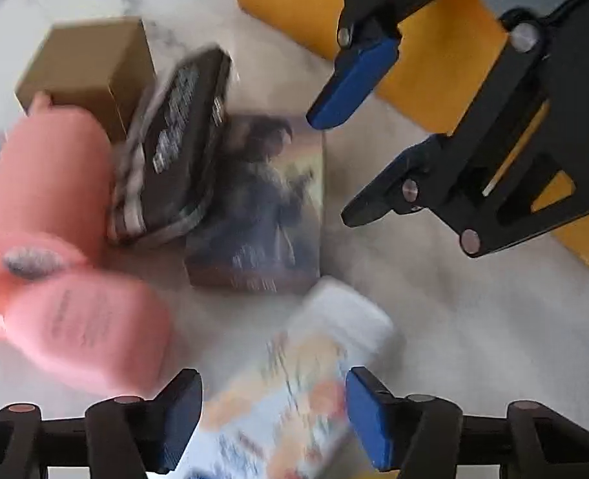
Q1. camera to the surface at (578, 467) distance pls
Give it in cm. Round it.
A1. 7

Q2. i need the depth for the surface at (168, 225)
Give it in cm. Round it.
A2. 19

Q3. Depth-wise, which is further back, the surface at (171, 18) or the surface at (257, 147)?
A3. surface at (171, 18)

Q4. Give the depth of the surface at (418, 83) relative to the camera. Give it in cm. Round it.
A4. 25

